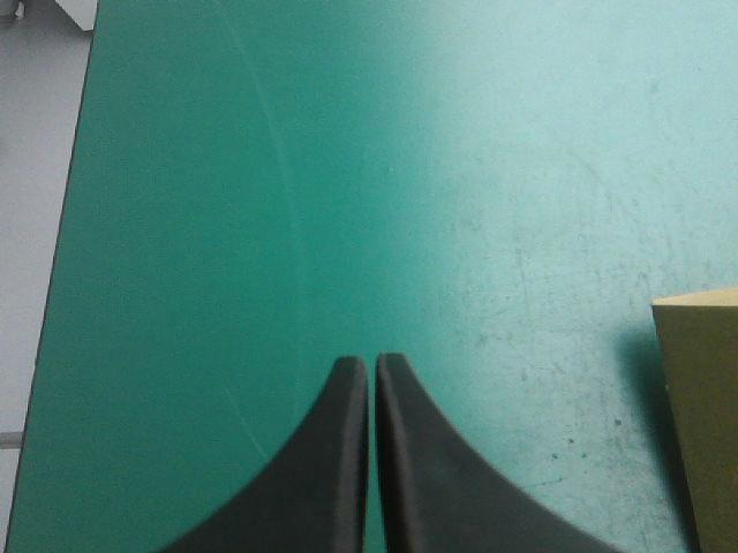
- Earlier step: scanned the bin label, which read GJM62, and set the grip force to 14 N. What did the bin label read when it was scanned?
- GJM62
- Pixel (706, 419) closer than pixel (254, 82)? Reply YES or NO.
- YES
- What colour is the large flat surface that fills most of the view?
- The surface is green.
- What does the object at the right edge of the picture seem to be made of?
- It seems to be made of cardboard or wood.
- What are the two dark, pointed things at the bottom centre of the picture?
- The gripper's fingers
